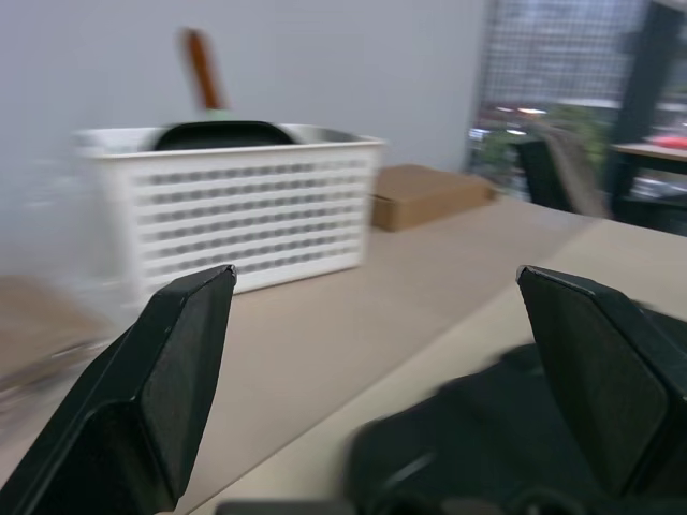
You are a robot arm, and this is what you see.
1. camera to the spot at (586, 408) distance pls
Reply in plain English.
Maybe 7.4 centimeters.
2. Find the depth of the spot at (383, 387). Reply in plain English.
About 27.2 centimeters from the camera.
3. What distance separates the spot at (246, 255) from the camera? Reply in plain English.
Looks like 37.2 centimeters.
